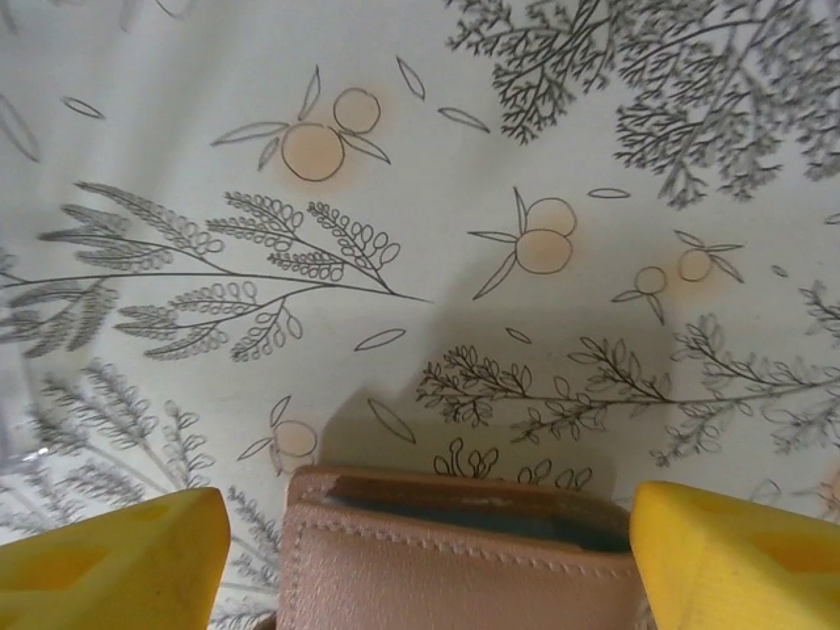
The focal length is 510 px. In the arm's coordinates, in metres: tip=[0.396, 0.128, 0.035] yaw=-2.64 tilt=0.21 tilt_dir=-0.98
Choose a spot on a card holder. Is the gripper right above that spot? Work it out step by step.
Card holder: at (460, 571)
Where the gripper would land: (430, 455)
Error right in the image ~ 0.006 m
Error up in the image ~ -0.014 m
Image right, in the arm's axes = (cos(yaw), sin(yaw)) = (cos(-2.64), sin(-2.64)) = (-0.877, -0.481)
Image up, in the arm's axes = (-sin(yaw), cos(yaw)) = (0.481, -0.877)
Move = error right * image right + error up * image up = 0.006 * (-0.877, -0.481) + (-0.014) * (0.481, -0.877) = (-0.012, 0.009) m
New position = tip + move = (0.396, 0.128) + (-0.012, 0.009) = (0.384, 0.137) m
Length of the move = sqrt((-0.012)**2 + 0.009**2) = 0.015 m
Lined up (within 0.02 m)? 0.015 < 0.02, so yes
